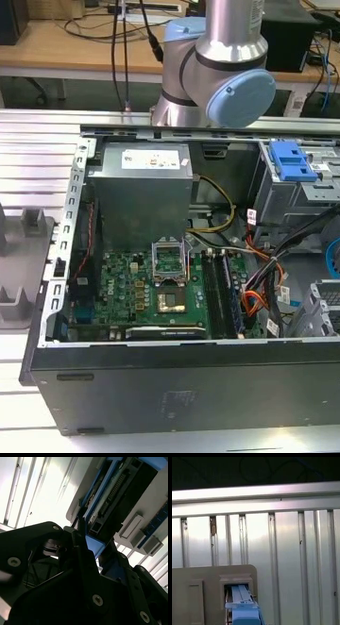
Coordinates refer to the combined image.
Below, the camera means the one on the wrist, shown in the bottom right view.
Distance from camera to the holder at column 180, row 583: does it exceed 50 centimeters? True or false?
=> False
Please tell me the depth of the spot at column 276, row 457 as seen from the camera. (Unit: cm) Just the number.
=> 117
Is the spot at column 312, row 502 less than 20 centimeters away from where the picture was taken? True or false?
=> False
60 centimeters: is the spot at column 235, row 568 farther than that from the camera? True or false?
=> False
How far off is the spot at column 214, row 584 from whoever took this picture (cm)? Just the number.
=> 27
